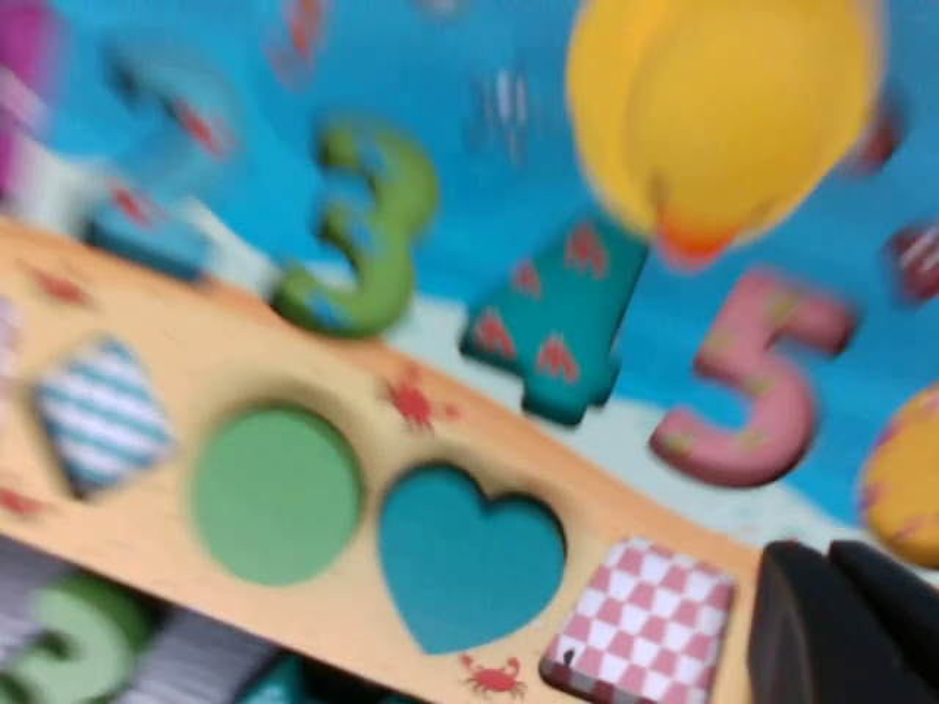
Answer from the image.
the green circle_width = 3.2 centimeters
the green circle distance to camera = 16.8 centimeters
